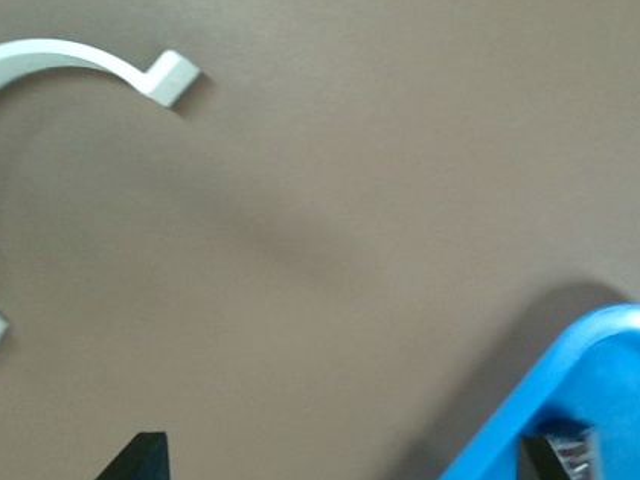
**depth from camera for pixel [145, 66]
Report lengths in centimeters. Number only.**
31.1

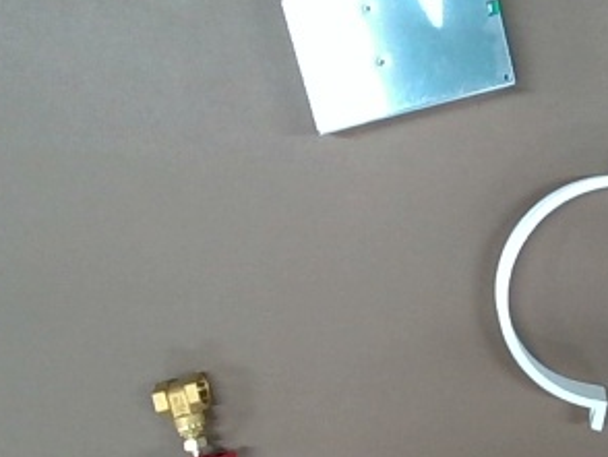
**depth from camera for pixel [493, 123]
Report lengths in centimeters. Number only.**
54.4

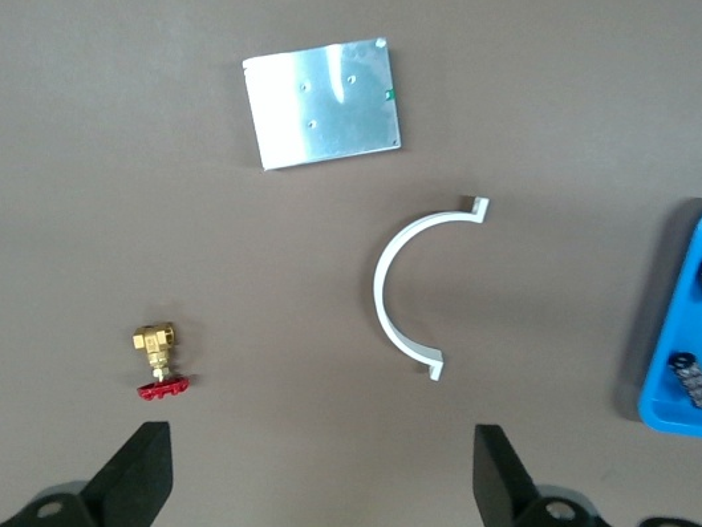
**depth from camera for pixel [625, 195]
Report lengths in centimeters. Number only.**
53.7

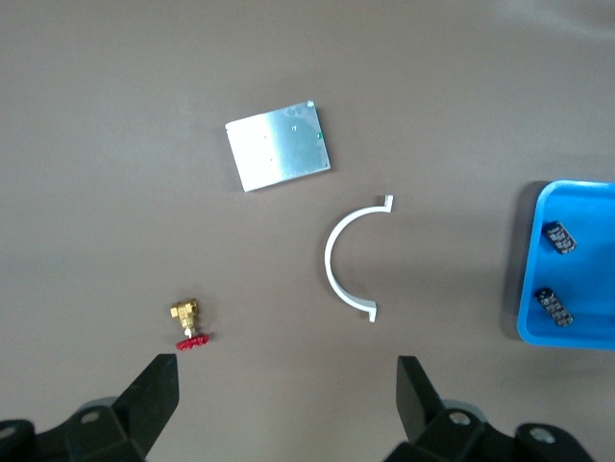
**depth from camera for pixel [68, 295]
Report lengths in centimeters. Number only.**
59.9

